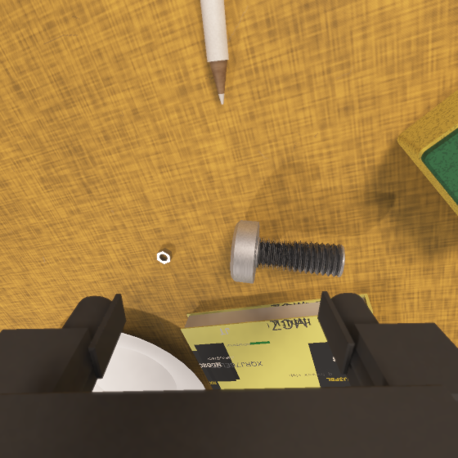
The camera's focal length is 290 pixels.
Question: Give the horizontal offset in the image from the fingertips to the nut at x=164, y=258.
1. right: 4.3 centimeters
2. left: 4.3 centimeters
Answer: 2

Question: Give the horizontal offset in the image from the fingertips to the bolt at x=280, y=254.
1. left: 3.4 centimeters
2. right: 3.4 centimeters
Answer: 2

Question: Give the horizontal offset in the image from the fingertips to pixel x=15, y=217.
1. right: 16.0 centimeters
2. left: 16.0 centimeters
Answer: 2

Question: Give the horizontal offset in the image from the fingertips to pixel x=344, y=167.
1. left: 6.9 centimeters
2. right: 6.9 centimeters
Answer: 2

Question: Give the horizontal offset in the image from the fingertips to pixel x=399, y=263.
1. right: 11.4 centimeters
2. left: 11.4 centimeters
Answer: 1

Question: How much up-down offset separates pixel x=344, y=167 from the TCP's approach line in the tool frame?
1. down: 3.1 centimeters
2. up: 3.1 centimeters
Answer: 2

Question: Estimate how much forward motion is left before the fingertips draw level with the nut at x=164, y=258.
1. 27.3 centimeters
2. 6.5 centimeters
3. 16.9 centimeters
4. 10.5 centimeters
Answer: 4

